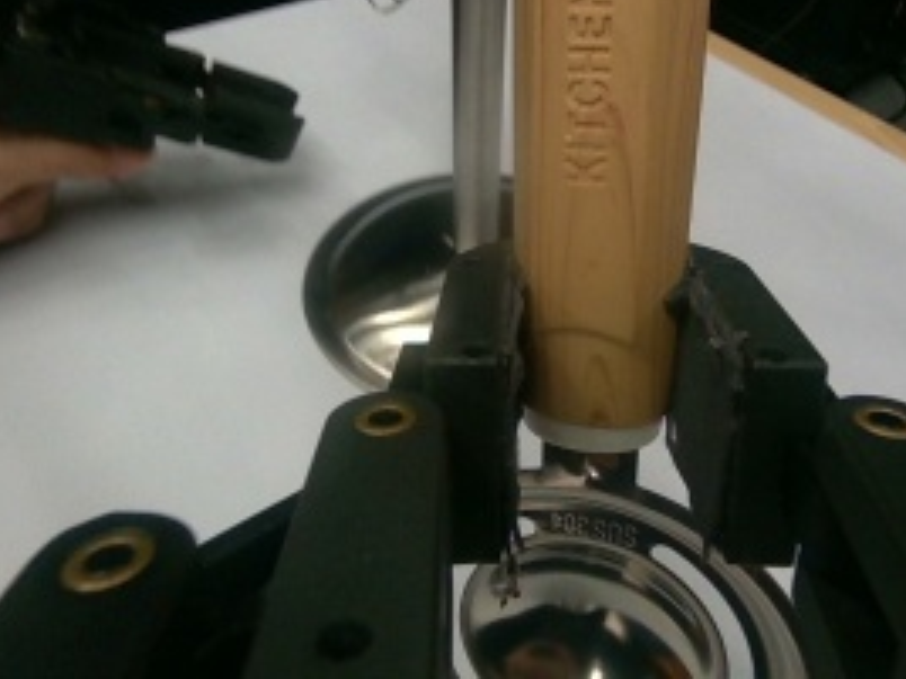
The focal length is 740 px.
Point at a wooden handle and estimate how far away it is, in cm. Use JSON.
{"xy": [613, 123], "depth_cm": 8.6}
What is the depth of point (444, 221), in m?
0.345
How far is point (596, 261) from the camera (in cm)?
9.0
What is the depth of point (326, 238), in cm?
33.6
